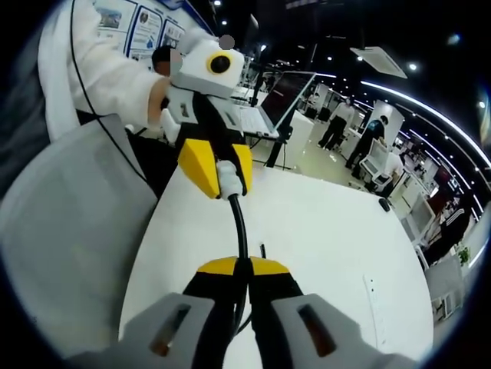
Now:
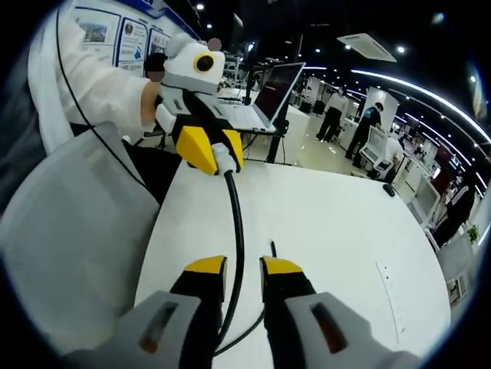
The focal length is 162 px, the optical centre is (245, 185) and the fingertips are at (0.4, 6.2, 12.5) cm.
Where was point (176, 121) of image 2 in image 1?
[180, 131]
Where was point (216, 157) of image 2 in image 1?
[220, 177]
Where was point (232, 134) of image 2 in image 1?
[243, 151]
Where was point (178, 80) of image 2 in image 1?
[189, 81]
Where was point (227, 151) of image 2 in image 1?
[234, 171]
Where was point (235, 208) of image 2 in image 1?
[239, 223]
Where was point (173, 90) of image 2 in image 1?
[182, 92]
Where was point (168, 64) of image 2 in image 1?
[179, 61]
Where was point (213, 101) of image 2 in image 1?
[226, 106]
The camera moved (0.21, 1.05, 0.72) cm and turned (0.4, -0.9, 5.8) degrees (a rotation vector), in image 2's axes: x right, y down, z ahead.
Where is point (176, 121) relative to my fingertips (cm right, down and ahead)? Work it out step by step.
Match in image 1: (180, 131)
Lens distortion: too large to triangulate
Depth by eye ≈ 13.6 cm
Right of the camera ≈ -6.6 cm
Down from the camera ≈ -6.0 cm
From the fingertips = (right, down, depth) - fingertips = (-6.6, -6.0, 13.6) - (0.4, 6.2, 12.5) = (-7.0, -12.2, 1.1) cm
Between the fingers? no
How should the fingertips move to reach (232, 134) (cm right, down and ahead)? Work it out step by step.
Match in image 1: (243, 151)
Lens distortion: too large to triangulate
Depth by eye ≈ 16.3 cm
Right of the camera = (x - centre x) × depth / focal length = (232 - 245) × 16.3 / 162 = -1.3 cm
Down from the camera = (y - centre y) × depth / focal length = (134 - 185) × 16.3 / 162 = -5.1 cm
From the fingertips = (right, down, depth) - fingertips = (-1.3, -5.1, 16.3) - (0.4, 6.2, 12.5) = (-1.7, -11.3, 3.8) cm
Between the fingers? no
